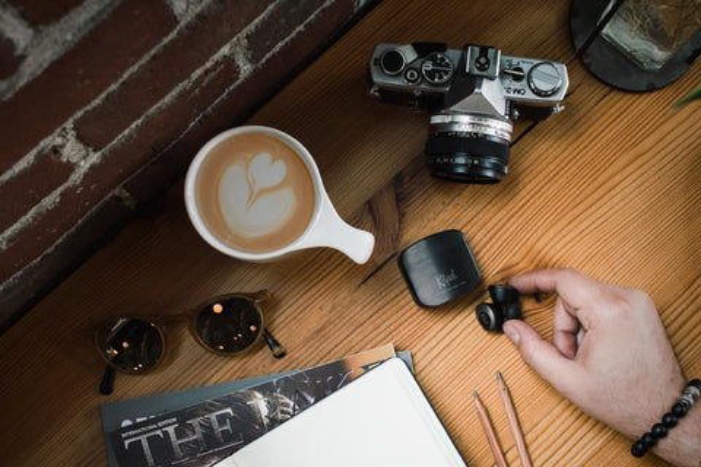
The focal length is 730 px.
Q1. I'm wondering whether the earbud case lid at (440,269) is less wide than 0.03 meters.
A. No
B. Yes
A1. A. No

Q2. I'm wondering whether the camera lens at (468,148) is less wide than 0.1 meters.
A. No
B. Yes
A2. B. Yes

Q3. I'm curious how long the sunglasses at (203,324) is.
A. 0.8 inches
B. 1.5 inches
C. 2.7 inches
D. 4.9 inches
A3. D. 4.9 inches

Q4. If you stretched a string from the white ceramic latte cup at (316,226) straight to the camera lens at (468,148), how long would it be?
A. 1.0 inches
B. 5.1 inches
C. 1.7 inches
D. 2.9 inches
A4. B. 5.1 inches

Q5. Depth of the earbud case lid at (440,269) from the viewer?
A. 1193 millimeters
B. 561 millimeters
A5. B. 561 millimeters

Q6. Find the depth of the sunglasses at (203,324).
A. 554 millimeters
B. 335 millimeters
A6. A. 554 millimeters

